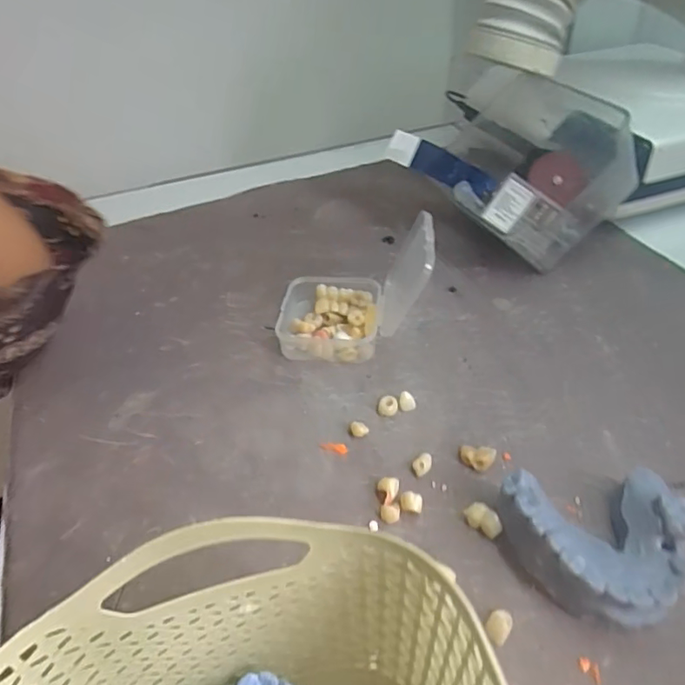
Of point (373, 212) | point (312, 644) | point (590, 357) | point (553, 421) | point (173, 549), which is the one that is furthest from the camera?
point (373, 212)

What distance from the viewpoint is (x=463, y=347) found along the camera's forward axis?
0.984ft

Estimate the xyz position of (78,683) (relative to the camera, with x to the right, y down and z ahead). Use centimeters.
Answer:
(-6.7, 8.6, 14.8)

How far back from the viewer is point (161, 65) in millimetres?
463

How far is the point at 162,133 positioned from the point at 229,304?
310mm

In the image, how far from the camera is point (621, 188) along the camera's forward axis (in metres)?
0.312

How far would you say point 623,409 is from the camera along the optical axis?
0.259 metres

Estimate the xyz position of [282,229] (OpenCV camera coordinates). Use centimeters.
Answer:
(-4.5, -8.6, 40.1)

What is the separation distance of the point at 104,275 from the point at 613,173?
326mm

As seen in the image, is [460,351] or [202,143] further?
[202,143]

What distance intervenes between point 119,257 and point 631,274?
13.66 inches

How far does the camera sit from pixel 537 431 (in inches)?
10.13

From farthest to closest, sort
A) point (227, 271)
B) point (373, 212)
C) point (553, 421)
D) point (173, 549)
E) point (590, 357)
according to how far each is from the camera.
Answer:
point (373, 212) > point (227, 271) > point (590, 357) > point (553, 421) > point (173, 549)

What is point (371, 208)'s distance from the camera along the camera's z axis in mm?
416

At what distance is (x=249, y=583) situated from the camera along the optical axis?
15.0 cm

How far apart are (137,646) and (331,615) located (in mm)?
53

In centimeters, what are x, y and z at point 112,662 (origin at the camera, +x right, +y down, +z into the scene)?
(-6.0, 8.3, 15.2)

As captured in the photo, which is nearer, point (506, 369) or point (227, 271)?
point (506, 369)

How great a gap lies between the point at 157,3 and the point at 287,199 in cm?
17.1

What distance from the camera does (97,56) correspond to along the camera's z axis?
0.475m

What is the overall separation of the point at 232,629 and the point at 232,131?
485 millimetres

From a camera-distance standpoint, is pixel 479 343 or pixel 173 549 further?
pixel 479 343

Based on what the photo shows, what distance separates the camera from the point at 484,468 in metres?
0.241
